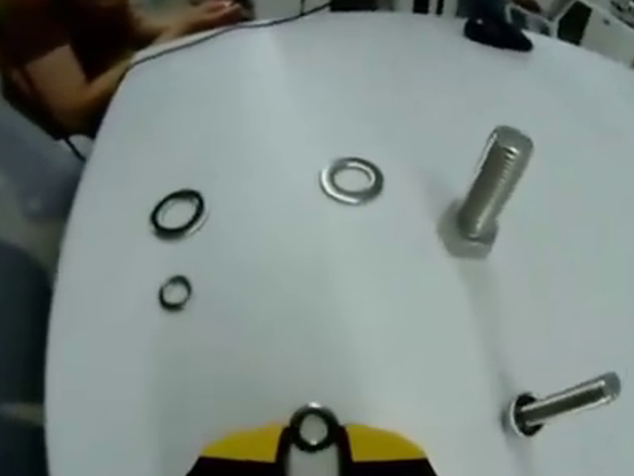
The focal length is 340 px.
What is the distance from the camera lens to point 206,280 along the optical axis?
0.16 meters

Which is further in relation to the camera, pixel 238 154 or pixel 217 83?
pixel 217 83

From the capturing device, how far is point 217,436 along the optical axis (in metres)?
0.12

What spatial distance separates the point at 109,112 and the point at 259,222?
225 mm

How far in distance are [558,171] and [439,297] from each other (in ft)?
0.53

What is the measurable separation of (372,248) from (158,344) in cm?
11.3

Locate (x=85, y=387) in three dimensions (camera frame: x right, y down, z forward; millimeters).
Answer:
(-112, 69, 124)

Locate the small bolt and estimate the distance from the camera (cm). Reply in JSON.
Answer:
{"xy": [562, 403], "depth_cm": 8.5}

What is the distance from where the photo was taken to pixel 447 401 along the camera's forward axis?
0.397 feet

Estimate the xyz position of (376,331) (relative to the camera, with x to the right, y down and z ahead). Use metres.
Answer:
(0.026, 0.040, 0.141)

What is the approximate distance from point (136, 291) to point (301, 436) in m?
0.11

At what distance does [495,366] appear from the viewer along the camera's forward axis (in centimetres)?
12.9

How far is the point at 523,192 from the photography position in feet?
0.63

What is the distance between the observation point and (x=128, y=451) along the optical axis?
10.8 cm

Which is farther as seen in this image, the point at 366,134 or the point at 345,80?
the point at 345,80

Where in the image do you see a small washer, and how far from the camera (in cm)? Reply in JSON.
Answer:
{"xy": [174, 293], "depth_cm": 15.4}

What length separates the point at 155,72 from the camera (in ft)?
1.01

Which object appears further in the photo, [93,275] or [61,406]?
[93,275]

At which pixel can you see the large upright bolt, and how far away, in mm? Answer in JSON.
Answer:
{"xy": [486, 190], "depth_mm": 135}

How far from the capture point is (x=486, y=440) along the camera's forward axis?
0.360 ft
